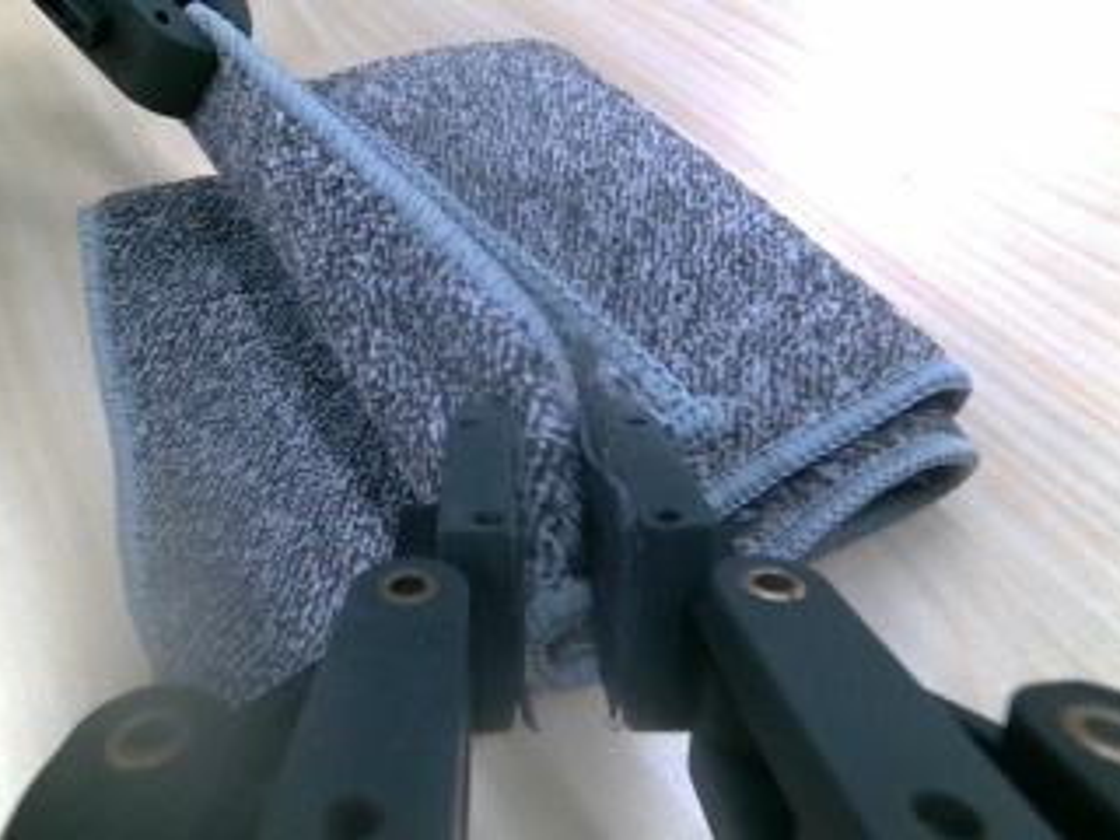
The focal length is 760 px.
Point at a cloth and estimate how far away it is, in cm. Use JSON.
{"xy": [460, 239], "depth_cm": 11.6}
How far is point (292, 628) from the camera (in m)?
0.110
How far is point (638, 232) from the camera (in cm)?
14.8
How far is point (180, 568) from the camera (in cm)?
12.4
